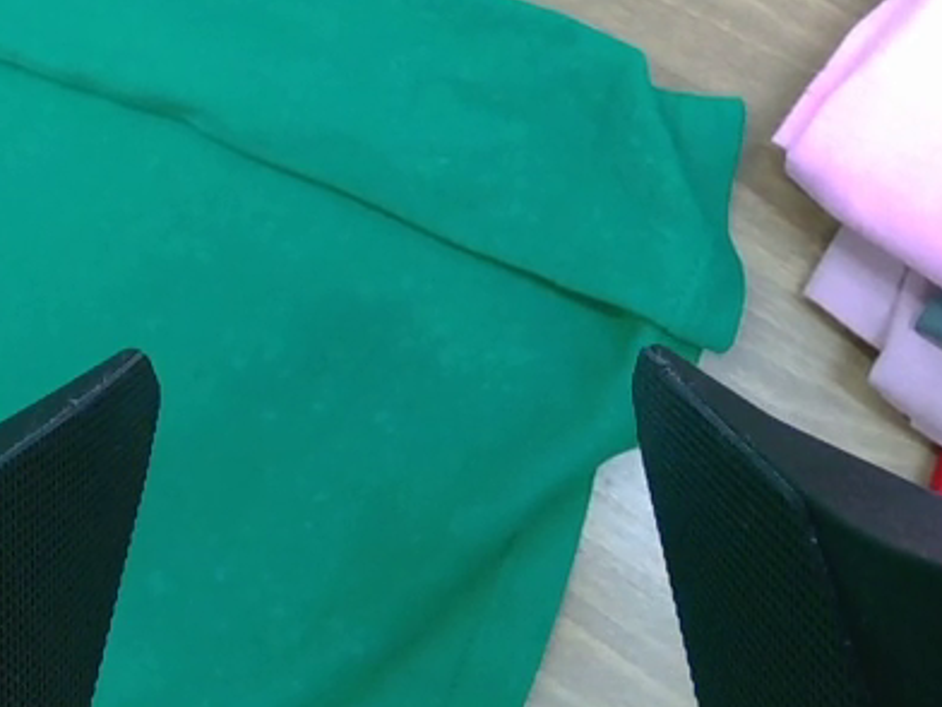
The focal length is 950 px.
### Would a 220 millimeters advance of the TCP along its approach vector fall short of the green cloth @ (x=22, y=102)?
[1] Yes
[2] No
2

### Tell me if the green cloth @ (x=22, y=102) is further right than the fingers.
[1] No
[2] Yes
1

